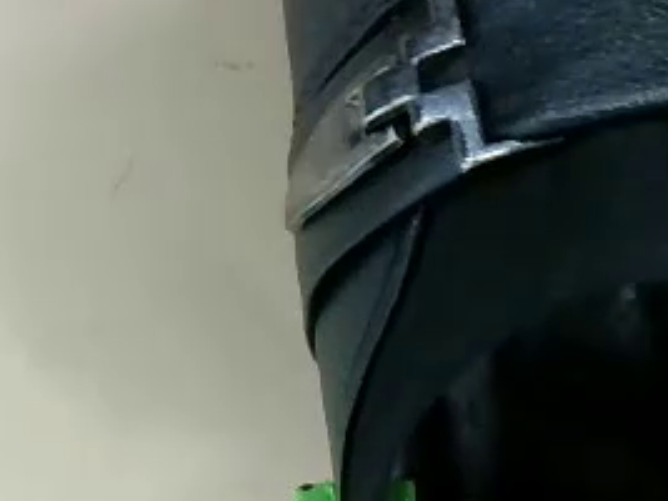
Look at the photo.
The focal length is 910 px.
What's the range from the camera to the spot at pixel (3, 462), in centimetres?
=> It's 22.7 cm away.
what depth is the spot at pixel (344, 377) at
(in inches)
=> It's about 4.1 in away.
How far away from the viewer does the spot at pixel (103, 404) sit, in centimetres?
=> I'd estimate 21.8 cm.
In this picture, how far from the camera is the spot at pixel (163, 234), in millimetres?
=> The camera is 199 mm from the spot at pixel (163, 234).
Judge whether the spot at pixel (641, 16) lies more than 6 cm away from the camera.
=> yes
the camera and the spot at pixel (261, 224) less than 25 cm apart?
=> yes
